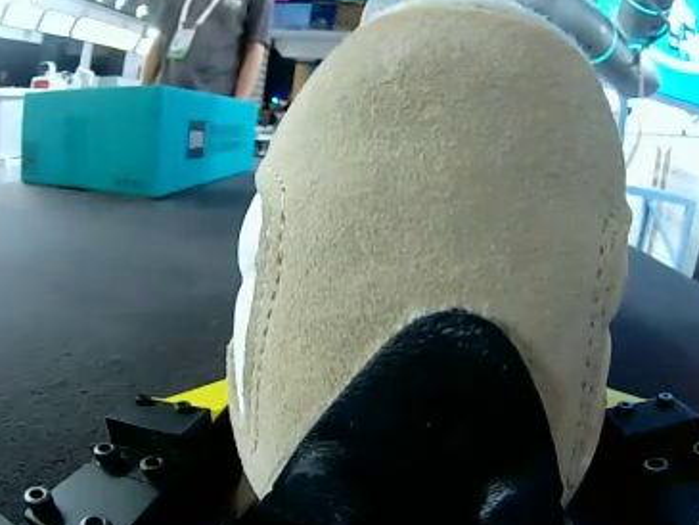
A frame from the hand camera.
Tell me which of the spot at (x=567, y=167) and the spot at (x=171, y=240) sits nearer to the lens. Use a full sentence.
Comparing the spot at (x=567, y=167) with the spot at (x=171, y=240), the nearer to the camera is the spot at (x=567, y=167).

Tell me which of the spot at (x=150, y=209) and the spot at (x=211, y=31) sits nearer to the lens. Use a full sentence.
Comparing the spot at (x=150, y=209) with the spot at (x=211, y=31), the nearer to the camera is the spot at (x=150, y=209).

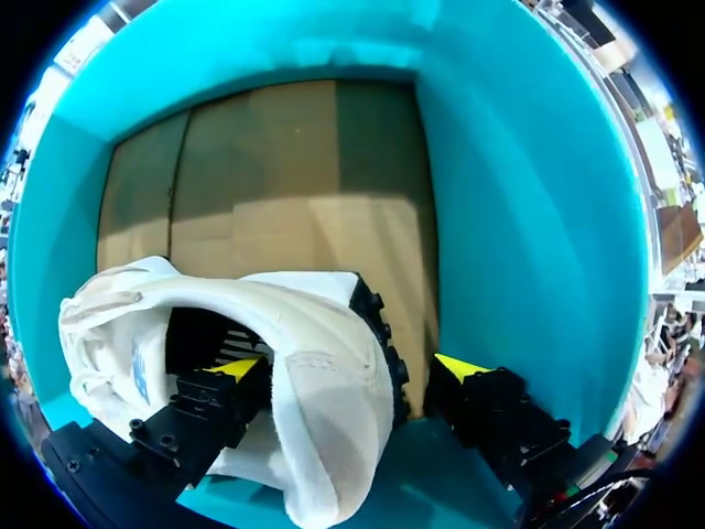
Tell me which of the spot at (x=286, y=139) and the spot at (x=155, y=338) sits nearer to the lens. Use a full sentence.
Comparing the spot at (x=286, y=139) with the spot at (x=155, y=338), the nearer to the camera is the spot at (x=155, y=338).

Tell me which of the spot at (x=275, y=99) and the spot at (x=491, y=101) sits nearer to the lens. Use a full sentence.
Comparing the spot at (x=275, y=99) with the spot at (x=491, y=101), the nearer to the camera is the spot at (x=491, y=101).

